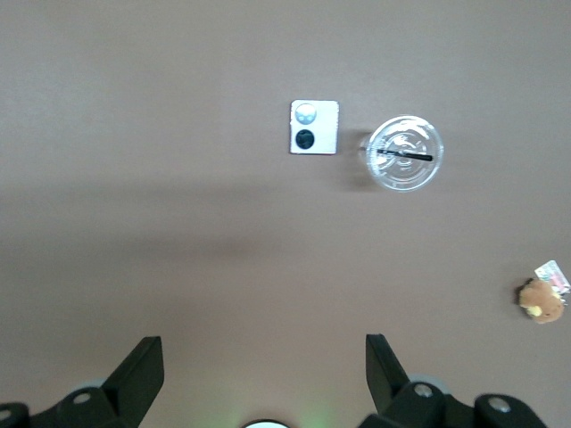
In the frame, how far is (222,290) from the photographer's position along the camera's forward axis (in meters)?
0.64

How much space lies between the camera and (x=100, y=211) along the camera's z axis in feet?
1.98

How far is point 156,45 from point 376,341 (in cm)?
57.2

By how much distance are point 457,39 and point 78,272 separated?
0.76 metres

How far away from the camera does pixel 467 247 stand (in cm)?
61.7

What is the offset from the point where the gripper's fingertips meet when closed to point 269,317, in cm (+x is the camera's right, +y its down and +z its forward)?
(-2.3, 13.2, 48.3)

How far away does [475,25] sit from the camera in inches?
21.25

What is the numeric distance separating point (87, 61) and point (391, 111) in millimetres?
500

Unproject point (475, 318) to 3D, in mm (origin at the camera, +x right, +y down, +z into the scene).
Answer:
(353, 195, 646)

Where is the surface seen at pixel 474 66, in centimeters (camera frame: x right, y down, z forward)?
(30.1, -24.1, 55.2)

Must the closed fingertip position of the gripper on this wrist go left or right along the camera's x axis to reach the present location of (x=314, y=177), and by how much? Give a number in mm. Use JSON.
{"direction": "right", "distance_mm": 57}

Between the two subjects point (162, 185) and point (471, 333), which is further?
point (471, 333)

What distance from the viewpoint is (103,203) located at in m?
0.60

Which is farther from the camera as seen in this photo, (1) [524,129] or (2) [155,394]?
(1) [524,129]

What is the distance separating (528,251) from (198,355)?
0.64 meters

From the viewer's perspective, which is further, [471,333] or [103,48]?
[471,333]

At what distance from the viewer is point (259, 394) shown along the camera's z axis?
682mm

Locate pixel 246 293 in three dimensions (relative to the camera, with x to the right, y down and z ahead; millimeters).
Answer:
(-76, 144, 636)

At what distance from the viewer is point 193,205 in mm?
602

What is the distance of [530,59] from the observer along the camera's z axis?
1.803ft

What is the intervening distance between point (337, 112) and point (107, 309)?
0.55 meters

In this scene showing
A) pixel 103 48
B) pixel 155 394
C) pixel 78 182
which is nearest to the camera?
pixel 155 394

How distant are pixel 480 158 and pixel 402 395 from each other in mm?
583

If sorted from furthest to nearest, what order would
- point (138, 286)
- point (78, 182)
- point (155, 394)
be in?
point (138, 286), point (78, 182), point (155, 394)

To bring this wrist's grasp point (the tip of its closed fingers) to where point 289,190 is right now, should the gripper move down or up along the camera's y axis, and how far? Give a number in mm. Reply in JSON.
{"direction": "up", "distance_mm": 103}

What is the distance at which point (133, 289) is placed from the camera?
63.5 cm

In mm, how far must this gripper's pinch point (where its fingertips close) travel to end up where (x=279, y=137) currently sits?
455
